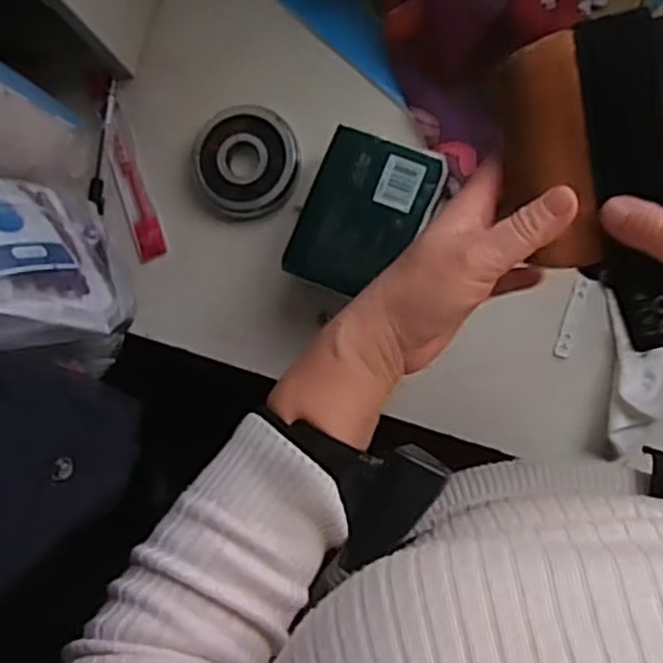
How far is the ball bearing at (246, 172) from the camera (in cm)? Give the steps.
Edges: (246, 107), (246, 222)
Actual size across the line of sight ≈ 9.4 cm
Size in the image = 222 − 107 = 115 px
Focal length ≈ 750 px
Distance = focal length × actual size ÷ size in the image = 750 × 9.4 ÷ 115 = 61.3 cm
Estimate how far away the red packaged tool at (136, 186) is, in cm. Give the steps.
Edges: (115, 107), (160, 259)
Actual size across the line of sight ≈ 13.3 cm
Size in the image = √((160 − 115)² + (259 − 107)²) = 159 px
Distance = focal length × actual size ÷ size in the image = 750 × 13.3 ÷ 159 = 62.7 cm
